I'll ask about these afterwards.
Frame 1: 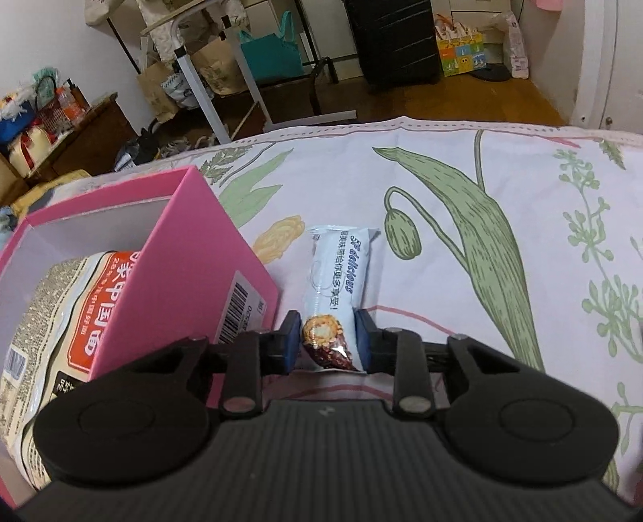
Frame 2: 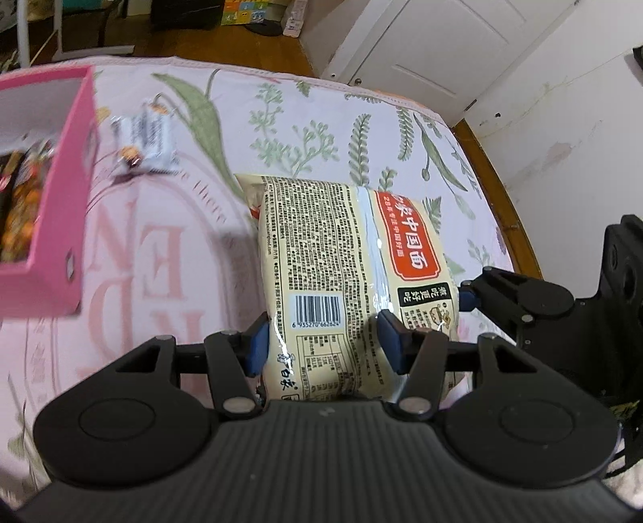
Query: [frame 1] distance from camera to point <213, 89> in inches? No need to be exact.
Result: 48 in
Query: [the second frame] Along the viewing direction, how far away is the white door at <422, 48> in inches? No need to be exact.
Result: 46 in
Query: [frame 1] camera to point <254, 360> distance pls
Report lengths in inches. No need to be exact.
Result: 3 in
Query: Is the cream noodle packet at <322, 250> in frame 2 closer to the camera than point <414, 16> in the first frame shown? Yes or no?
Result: Yes
